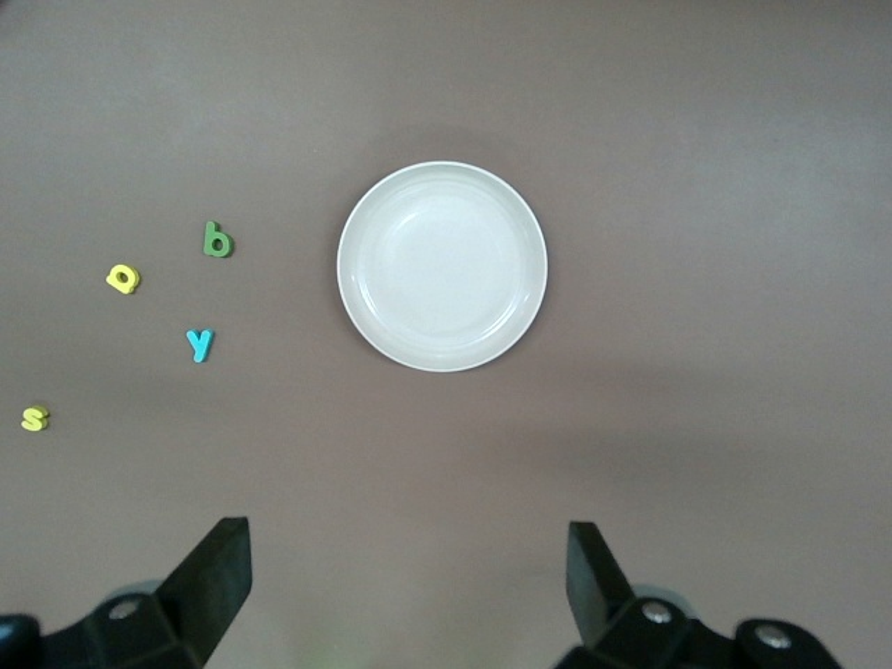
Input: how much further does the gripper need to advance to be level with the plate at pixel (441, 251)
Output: roughly 376 millimeters
